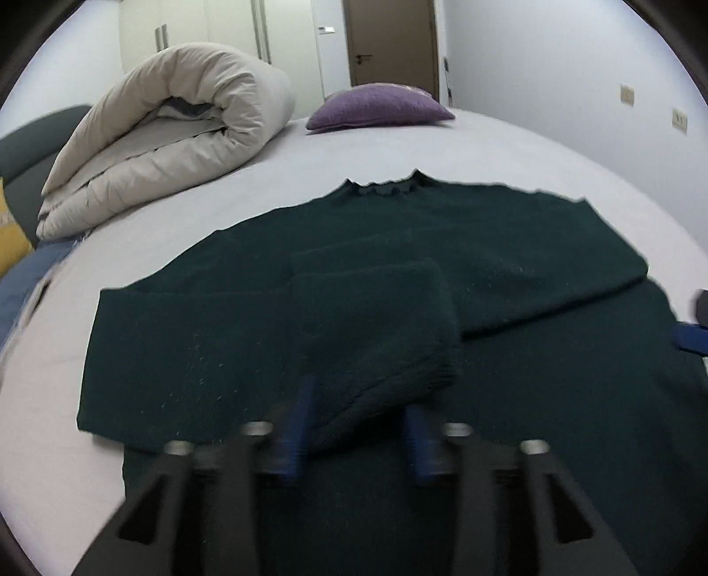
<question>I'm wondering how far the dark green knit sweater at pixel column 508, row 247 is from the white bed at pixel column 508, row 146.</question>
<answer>Just about 50.0 cm.</answer>
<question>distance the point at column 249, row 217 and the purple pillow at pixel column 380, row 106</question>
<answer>My estimate is 53.9 cm.</answer>
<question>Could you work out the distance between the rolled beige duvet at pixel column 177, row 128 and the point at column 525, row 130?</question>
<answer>approx 103.2 cm</answer>
